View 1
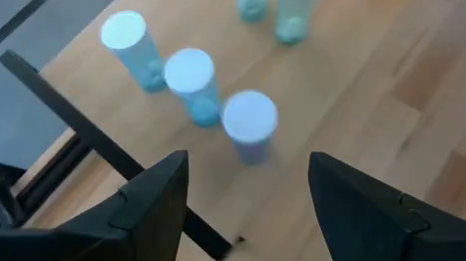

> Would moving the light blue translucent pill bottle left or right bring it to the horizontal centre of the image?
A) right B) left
A) right
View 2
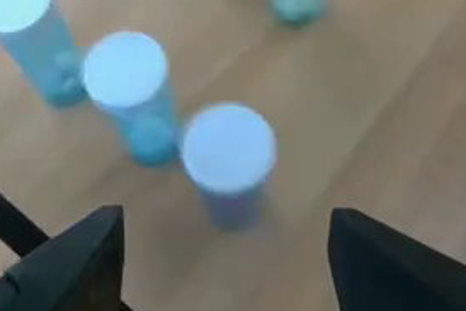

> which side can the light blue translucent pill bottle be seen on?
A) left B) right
A) left
